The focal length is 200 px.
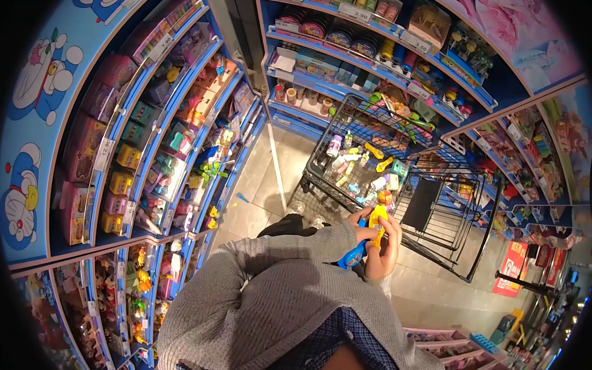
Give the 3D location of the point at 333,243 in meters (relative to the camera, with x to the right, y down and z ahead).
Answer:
(0.065, 0.101, 0.330)

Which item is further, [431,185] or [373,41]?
[431,185]

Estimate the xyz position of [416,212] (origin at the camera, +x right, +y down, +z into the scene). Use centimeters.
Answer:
(59.8, 13.4, 85.0)

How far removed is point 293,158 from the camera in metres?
1.45

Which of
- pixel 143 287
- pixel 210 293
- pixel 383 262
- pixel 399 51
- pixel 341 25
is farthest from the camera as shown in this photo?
pixel 143 287

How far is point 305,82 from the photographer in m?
0.85

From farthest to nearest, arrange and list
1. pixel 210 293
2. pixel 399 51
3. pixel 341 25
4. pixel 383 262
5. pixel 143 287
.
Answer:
pixel 143 287, pixel 341 25, pixel 399 51, pixel 383 262, pixel 210 293

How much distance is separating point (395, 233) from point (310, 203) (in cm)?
111.0

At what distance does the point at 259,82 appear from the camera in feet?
4.92

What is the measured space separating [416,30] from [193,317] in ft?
2.46

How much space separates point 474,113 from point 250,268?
91.8 centimetres

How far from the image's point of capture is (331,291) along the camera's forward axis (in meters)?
0.24

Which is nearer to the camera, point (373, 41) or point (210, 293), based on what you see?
point (210, 293)

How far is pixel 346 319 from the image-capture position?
188mm

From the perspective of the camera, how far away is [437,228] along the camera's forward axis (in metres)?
0.70

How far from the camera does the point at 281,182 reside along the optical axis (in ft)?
4.76

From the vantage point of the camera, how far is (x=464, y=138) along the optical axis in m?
0.78

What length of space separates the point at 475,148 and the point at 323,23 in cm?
105.7

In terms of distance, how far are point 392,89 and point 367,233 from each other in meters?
0.76

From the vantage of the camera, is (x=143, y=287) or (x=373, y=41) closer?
(x=373, y=41)

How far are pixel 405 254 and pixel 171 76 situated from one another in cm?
193.0

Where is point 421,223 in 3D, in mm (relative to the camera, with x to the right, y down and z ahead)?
(591, 182, 785)

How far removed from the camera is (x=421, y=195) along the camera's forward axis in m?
0.87
